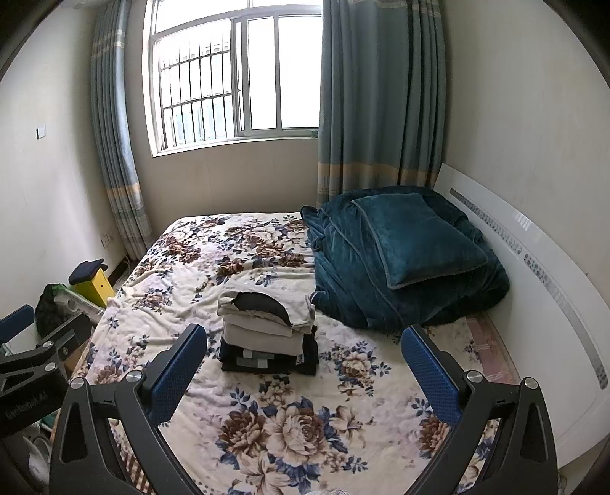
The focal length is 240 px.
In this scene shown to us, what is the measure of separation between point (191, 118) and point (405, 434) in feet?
7.265

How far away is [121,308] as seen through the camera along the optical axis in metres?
0.823

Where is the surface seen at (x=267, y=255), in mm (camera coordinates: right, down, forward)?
(-174, -10, 1119)

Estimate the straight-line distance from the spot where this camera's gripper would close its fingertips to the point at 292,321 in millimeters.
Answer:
528

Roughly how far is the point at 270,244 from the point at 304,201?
1.980ft

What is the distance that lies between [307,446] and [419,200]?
3.707 feet

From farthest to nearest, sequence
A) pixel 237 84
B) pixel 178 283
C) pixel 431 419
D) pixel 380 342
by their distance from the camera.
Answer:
1. pixel 237 84
2. pixel 178 283
3. pixel 380 342
4. pixel 431 419

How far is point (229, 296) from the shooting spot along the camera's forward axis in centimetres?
63.9

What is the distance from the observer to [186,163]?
58.48 inches

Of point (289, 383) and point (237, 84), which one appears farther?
point (237, 84)

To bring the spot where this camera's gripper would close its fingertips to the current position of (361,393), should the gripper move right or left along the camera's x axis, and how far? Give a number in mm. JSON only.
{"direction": "right", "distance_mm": 173}

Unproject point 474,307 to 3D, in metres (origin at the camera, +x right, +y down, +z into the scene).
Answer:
(0.684, 0.202, 0.738)

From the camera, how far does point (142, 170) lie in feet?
4.900

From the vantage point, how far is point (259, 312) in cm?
63.6

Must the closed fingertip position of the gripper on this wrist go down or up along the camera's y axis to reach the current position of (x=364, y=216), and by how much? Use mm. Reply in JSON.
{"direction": "up", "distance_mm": 224}

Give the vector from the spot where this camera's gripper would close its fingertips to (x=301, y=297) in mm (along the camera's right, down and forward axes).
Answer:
(-6, 86, 567)

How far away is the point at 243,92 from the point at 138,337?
1.589m

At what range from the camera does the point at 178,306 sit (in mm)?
845

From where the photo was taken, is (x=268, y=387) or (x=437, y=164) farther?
(x=437, y=164)

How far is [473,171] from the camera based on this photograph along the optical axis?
0.984 m

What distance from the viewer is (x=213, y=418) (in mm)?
508

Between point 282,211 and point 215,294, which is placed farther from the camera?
point 282,211

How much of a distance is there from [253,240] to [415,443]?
1142 millimetres

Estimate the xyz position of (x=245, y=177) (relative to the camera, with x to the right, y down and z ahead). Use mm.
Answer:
(-408, -569, 1560)

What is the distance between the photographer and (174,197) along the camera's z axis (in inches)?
64.76

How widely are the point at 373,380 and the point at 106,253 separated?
7.229ft

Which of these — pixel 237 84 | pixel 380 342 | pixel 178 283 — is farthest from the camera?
pixel 237 84
